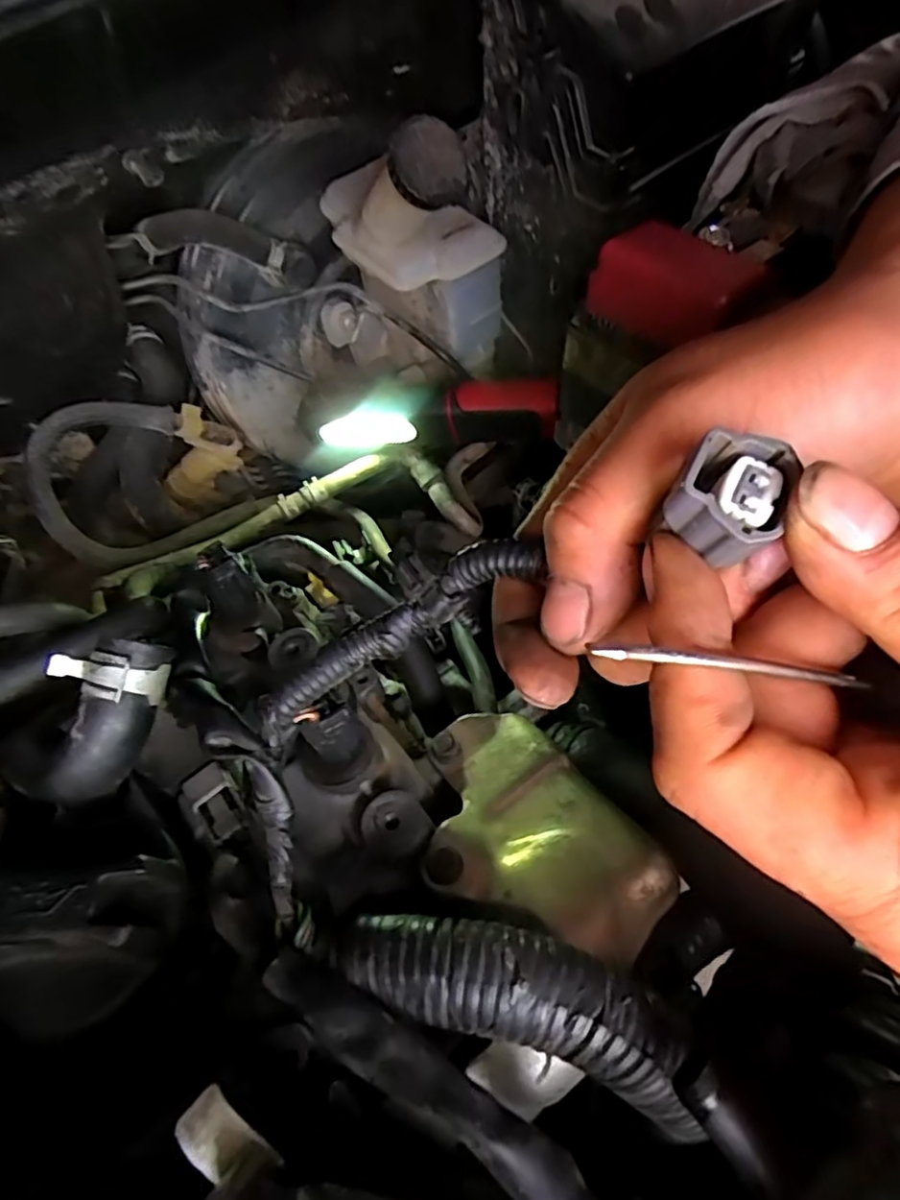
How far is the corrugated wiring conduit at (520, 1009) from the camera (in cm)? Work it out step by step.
Edge pixels: (330, 952), (703, 1128)
True size ≈ 11.3 cm
Apparent size = √((703 − 330)² + (1128 − 952)²) = 412 px
Focal length ≈ 640 px
Distance = focal length × true size / apparent size = 640 × 11.3 / 412 = 17.6 cm
